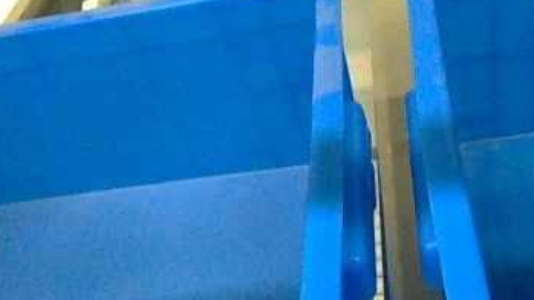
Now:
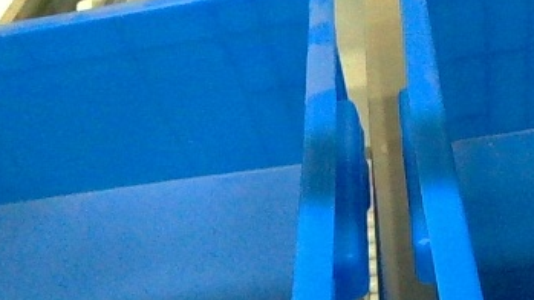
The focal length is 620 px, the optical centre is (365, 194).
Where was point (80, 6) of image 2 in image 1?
[85, 6]
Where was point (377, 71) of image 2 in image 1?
[383, 72]
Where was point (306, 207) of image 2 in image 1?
[314, 209]
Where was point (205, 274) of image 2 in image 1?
[210, 275]
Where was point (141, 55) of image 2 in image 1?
[147, 55]
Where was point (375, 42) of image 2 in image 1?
[381, 43]
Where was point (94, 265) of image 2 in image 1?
[98, 265]
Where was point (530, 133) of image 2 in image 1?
out of view
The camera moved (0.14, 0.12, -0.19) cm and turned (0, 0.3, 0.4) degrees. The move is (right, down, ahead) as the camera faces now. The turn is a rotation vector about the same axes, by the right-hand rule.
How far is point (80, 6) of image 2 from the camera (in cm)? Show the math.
Same point in image 1: (85, 6)
Lens distortion: small
Without the rotation = (85, 6) rotated by (0, -0.3, -0.4) degrees = (80, 8)
Parallax in y = 8 - 6 = 2 px, too small to triangulate
Depth ~ 78.3 cm
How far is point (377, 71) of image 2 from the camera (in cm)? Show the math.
Same point in image 1: (383, 72)
Lens distortion: small
Without the rotation = (383, 72) rotated by (0, -0.3, -0.4) degrees = (379, 72)
Parallax in x = 379 - 377 = 2 px, too small to triangulate
Depth ~ 52.5 cm
